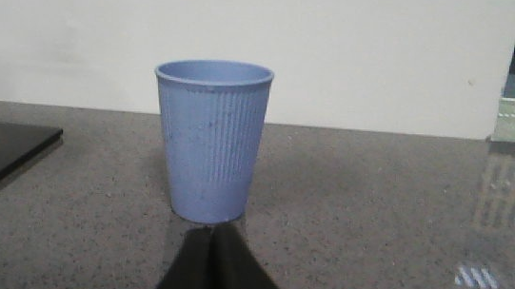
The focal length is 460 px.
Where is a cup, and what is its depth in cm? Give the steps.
Position in the image: (212, 141)
Edges: (164, 143), (259, 143)
Size in the image = 259 - 164 = 95 px
Actual size ≈ 6.6 cm
Depth = focal length × actual size / size in the image = 460 × 6.6 / 95 = 32.0 cm
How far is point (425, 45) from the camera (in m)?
0.525
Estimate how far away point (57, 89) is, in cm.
60.0
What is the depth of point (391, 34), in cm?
52.7
